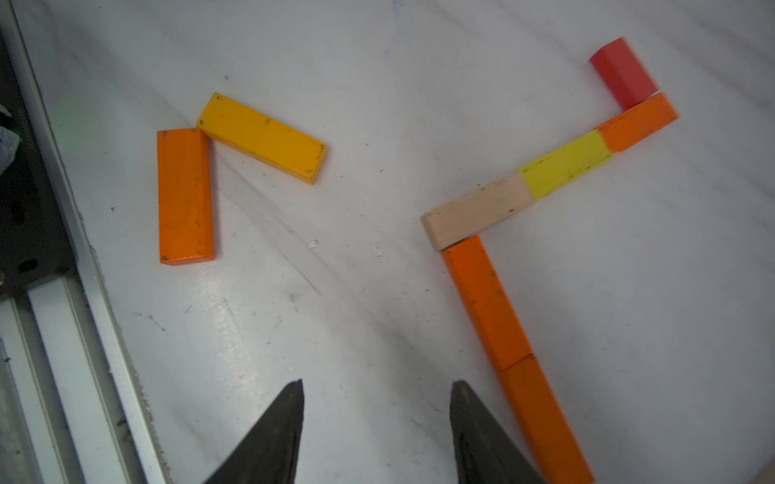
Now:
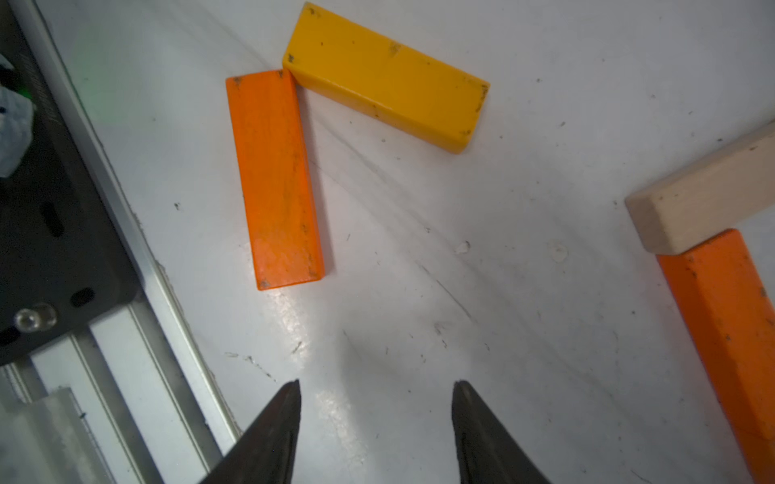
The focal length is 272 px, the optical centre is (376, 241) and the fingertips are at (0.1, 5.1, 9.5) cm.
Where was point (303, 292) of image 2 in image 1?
[197, 270]
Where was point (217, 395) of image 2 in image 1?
[121, 344]
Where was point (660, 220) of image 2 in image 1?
[430, 227]
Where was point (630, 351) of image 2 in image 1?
[425, 316]
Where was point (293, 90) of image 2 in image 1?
[202, 140]
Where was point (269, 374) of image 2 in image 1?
[164, 329]
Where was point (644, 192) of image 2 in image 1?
[426, 212]
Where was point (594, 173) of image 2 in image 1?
[401, 201]
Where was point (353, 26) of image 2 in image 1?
[243, 107]
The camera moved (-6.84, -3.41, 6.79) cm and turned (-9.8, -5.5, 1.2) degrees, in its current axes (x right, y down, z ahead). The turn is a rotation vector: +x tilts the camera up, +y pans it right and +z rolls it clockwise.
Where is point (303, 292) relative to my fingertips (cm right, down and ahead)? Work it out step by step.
In image 1: (197, 270)
Lens distortion: small
Without the rotation = (197, 270) rotated by (9.8, 5.5, -1.2) degrees = (233, 226)
Disparity in x = 233 - 303 = -70 px
Pixels from centre = 233 - 376 = -143 px
Depth = (focal length * move right - pixels from centre * move ahead) / disparity = (272 * (-6.84) - (-143) * 6.79) / (-70) = (-1860.48 - (-970.97)) / (-70) = -889.51 / (-70) = 12.7 cm
Right of the camera ~ -3.4 cm
Down from the camera ~ 2.2 cm
From the fingertips = (right, down, depth) - fingertips = (-3.4, 2.2, 12.7) - (0.1, 5.1, 9.5) = (-3.5, -2.9, 3.2) cm
Between the fingers? no
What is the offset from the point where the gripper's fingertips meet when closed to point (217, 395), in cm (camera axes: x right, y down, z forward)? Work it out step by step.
In image 1: (121, 344)
Lens distortion: small
Without the rotation = (121, 344) rotated by (9.8, 5.5, -1.2) degrees = (178, 292)
Disparity in y = 292 - 395 = -103 px
Pixels from centre = 292 - 241 = 51 px
Depth = (focal length * move down - pixels from centre * move ahead) / disparity = (272 * (-3.41) - 51 * 6.79) / (-103) = (-927.52 - 346.29) / (-103) = -1273.81 / (-103) = 12.4 cm
Right of the camera ~ -7.3 cm
Down from the camera ~ 6.6 cm
From the fingertips = (right, down, depth) - fingertips = (-7.3, 6.6, 12.4) - (0.1, 5.1, 9.5) = (-7.4, 1.5, 2.9) cm
Between the fingers? no
